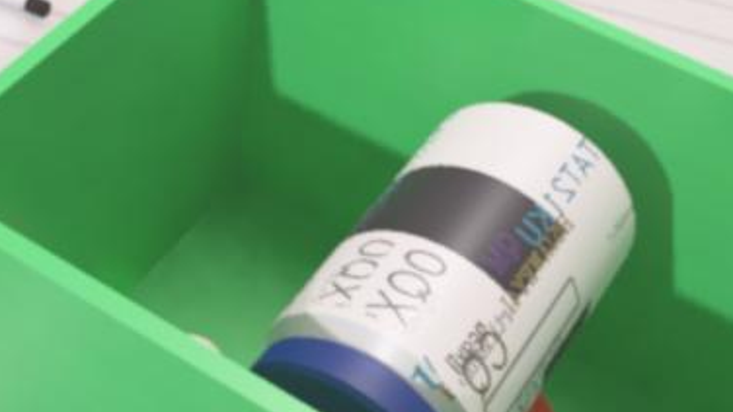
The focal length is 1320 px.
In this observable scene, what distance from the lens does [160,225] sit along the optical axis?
0.57m

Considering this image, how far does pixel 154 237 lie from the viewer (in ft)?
1.87

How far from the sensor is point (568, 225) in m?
0.43

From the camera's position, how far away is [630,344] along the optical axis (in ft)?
1.82

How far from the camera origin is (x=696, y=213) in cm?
49.1

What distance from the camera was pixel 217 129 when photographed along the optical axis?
577mm
